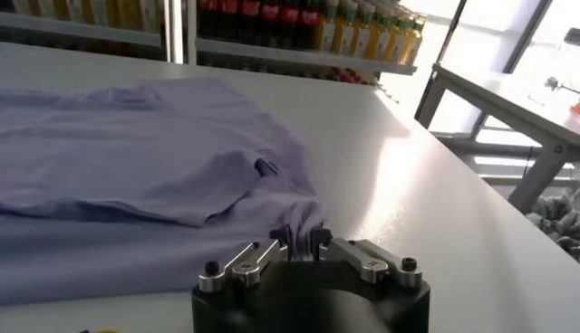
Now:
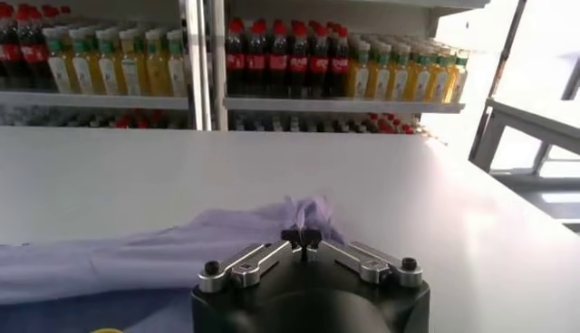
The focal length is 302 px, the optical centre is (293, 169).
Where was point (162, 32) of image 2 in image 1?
out of view
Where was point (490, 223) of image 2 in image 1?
[403, 147]
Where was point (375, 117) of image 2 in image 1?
[339, 72]
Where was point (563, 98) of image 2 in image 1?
[503, 71]
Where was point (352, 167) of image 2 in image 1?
[310, 104]
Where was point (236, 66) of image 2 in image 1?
[208, 7]
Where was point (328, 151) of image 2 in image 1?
[292, 91]
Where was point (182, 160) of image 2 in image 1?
[170, 86]
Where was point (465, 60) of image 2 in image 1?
[421, 25]
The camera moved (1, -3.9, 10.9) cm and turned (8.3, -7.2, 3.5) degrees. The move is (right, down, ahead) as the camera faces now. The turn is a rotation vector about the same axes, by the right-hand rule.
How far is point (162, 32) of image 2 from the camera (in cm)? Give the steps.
In image 1: out of view, so can't triangulate
Estimated depth ≈ 97.4 cm
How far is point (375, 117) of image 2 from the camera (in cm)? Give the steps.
In image 1: (339, 72)
Lens distortion: small
With the camera's turn undone = (339, 72) rotated by (-8.3, 7.2, -3.5) degrees = (372, 113)
Parallax in y = 113 − 117 = -4 px, too small to triangulate
Estimated depth ≈ 127.9 cm
